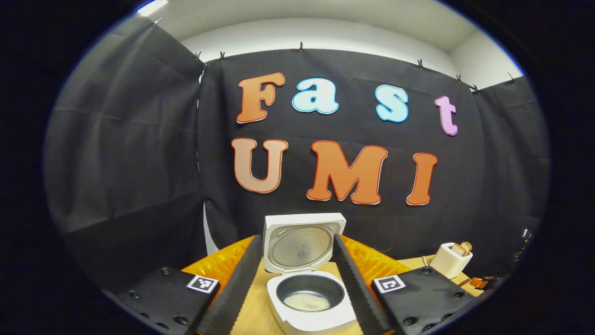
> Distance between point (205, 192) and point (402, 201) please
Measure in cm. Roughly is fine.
106
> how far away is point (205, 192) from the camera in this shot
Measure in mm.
886
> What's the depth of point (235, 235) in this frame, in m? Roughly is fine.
0.92
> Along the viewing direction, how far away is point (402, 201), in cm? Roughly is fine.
69
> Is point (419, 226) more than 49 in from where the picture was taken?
No
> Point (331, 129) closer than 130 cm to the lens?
Yes
